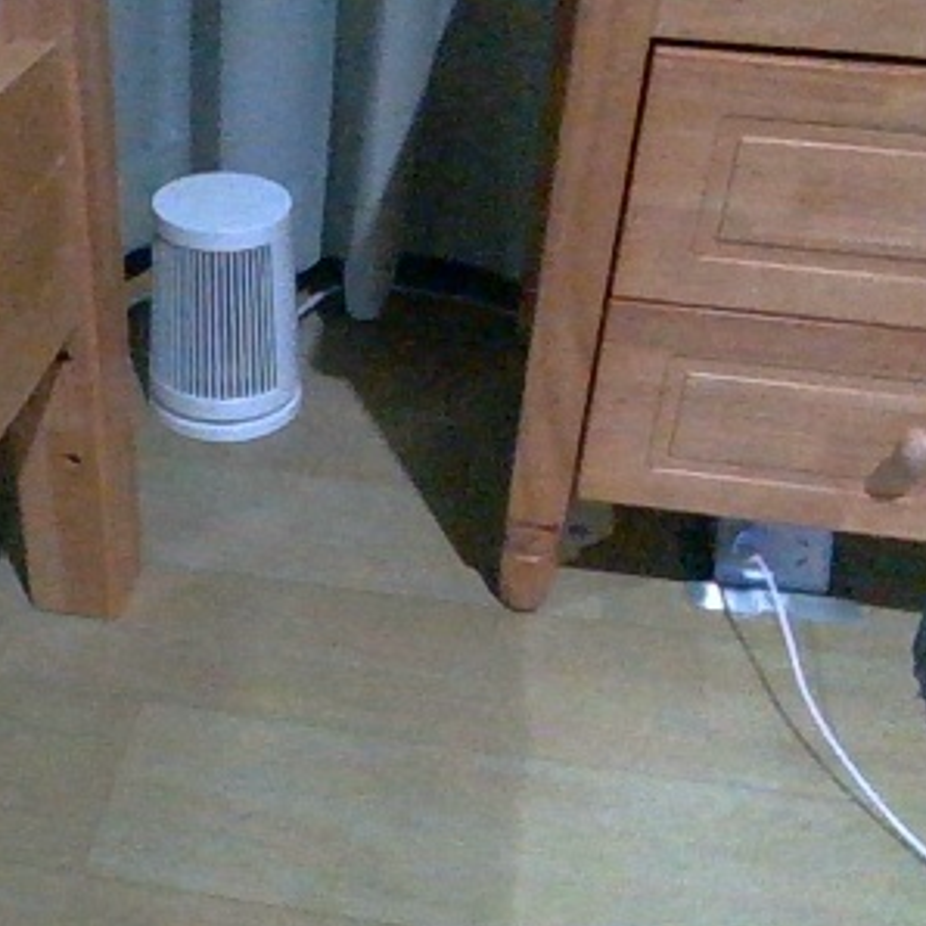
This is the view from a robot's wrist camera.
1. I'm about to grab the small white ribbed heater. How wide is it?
4.3 inches
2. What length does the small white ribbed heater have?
8.2 inches
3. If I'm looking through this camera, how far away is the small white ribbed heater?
37.5 inches
